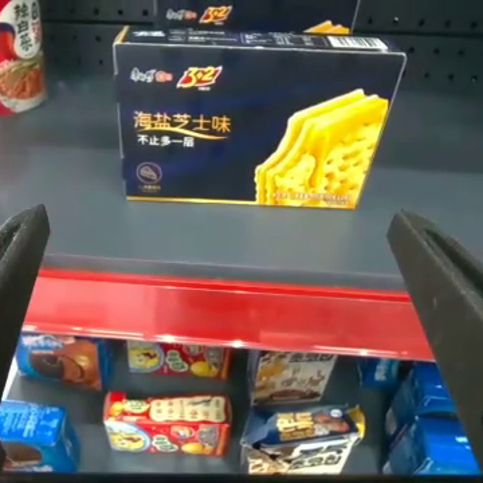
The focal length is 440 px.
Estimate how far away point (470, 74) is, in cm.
43.7
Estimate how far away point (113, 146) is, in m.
0.334
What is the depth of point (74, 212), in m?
0.273
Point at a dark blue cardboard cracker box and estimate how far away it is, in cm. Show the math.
Pixel: (254, 109)
Endpoints: (253, 204), (260, 34)
Span in the image = √((260 - 253)² + (204 - 34)²) = 170 px
Physical span ≈ 10.0 cm
Depth = focal length × physical span / span in the image = 440 × 10.0 / 170 = 25.9 cm
